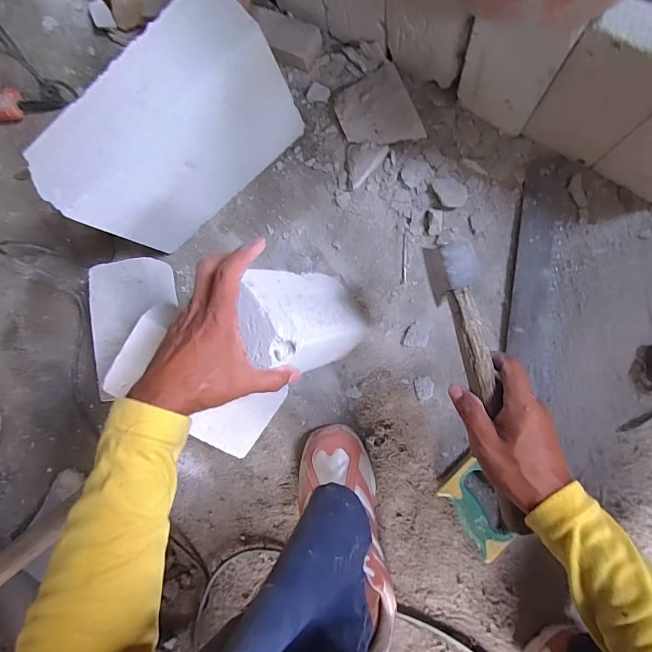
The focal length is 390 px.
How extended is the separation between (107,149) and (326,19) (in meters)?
0.36

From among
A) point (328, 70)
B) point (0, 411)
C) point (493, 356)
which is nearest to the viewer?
point (493, 356)

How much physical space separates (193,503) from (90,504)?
0.36m

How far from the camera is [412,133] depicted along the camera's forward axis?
525 mm

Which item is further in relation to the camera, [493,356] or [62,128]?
[62,128]

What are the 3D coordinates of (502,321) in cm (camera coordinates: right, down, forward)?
(24.4, -0.7, 54.0)

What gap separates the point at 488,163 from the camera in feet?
1.76

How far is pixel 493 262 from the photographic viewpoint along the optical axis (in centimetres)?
54.1

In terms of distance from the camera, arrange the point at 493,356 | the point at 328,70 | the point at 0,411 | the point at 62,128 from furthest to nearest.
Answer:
1. the point at 0,411
2. the point at 328,70
3. the point at 62,128
4. the point at 493,356

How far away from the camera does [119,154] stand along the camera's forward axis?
0.45 m

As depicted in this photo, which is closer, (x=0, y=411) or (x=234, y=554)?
(x=234, y=554)

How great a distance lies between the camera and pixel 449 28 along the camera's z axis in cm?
44.0

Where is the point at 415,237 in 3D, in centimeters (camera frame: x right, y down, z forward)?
(12.9, -12.7, 55.8)

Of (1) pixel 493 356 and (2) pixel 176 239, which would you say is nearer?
(1) pixel 493 356

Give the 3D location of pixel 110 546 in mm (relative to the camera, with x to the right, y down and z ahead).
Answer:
(-158, 162, 289)

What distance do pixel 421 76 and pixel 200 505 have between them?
28.06 inches

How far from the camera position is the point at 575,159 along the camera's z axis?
50.8 centimetres

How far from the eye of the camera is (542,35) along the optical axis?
1.148 ft

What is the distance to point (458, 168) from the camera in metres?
0.55

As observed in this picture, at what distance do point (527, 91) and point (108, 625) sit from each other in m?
0.64

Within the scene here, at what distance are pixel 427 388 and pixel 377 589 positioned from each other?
254 mm

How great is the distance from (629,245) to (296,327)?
461 millimetres

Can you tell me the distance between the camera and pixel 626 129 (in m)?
0.42
